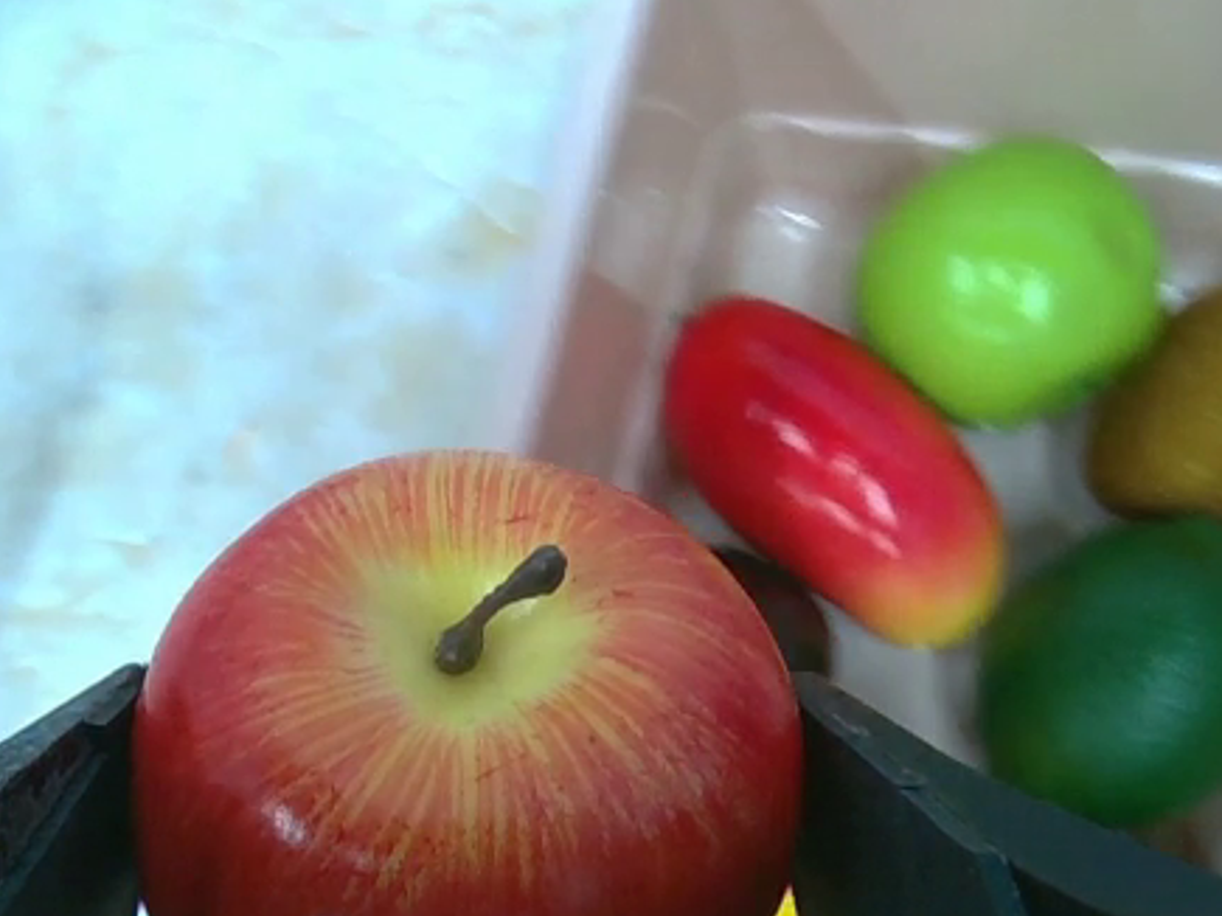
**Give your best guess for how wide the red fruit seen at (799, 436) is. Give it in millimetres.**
59 millimetres wide.

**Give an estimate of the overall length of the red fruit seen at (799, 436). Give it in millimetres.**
It's 112 millimetres long.

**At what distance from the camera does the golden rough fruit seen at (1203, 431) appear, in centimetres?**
I'd say 28.9 centimetres.

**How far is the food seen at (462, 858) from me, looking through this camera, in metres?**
About 0.095 metres.

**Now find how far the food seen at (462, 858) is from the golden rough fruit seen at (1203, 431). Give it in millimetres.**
About 276 millimetres.

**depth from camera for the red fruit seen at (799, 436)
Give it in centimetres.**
Estimated at 29.8 centimetres.

